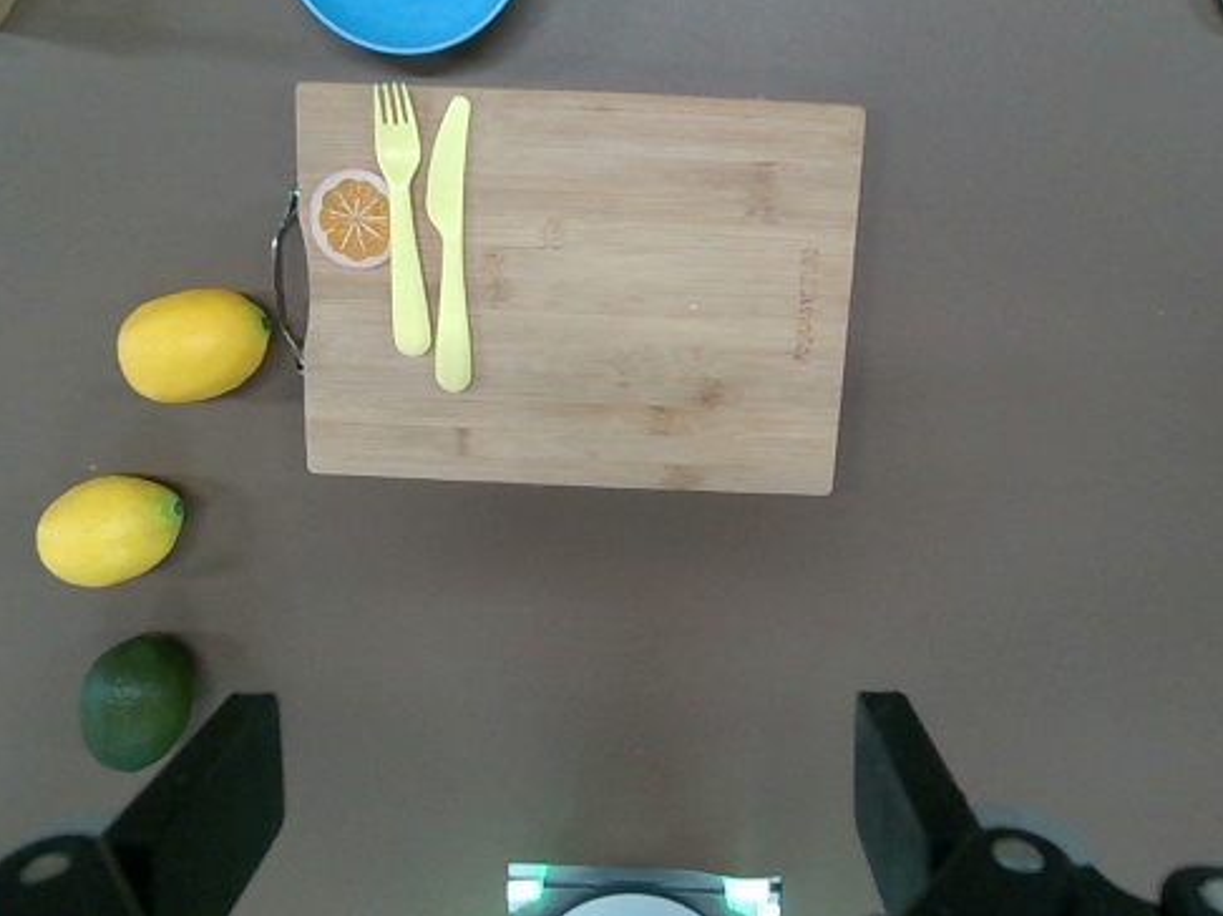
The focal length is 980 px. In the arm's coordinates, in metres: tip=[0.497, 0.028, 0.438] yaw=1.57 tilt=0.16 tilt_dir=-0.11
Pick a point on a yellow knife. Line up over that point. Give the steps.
Yellow knife: at (449, 164)
Going straight down, the gripper lands at: (626, 273)
Offset right in the image ≈ -0.102 m
Offset up in the image ≈ 0.067 m
Image right, in the arm's axes = (cos(yaw), sin(yaw)) = (cos(1.57), sin(1.57)) = (0.001, 1.000)
Image up, in the arm's axes = (-sin(yaw), cos(yaw)) = (-1.000, 0.001)
Move = offset right × image right + offset up × image up = -0.102 × (0.001, 1.000) + 0.067 × (-1.000, 0.001) = (-0.067, -0.102) m
Target = tip + move = (0.497, 0.028) + (-0.067, -0.102) = (0.430, -0.074) m
Length of the move = √((-0.067)² + (-0.102)²) = 0.122 m
Lined up to begin with (within 0.02 m)? 0.122 ≥ 0.02, so no
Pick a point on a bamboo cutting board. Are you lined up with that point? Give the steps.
Bamboo cutting board: at (660, 240)
Going straight down, the gripper lands at: (626, 273)
Offset right in the image ≈ 0.020 m
Offset up in the image ≈ 0.020 m
Image right, in the arm's axes = (cos(yaw), sin(yaw)) = (cos(1.57), sin(1.57)) = (0.001, 1.000)
Image up, in the arm's axes = (-sin(yaw), cos(yaw)) = (-1.000, 0.001)
Move = offset right × image right + offset up × image up = 0.020 × (0.001, 1.000) + 0.020 × (-1.000, 0.001) = (-0.020, 0.020) m
Target = tip + move = (0.497, 0.028) + (-0.020, 0.020) = (0.477, 0.048) m
Length of the move = √((-0.020)² + 0.020²) = 0.028 m
Lined up (within 0.02 m)? 0.028 ≥ 0.02, so no
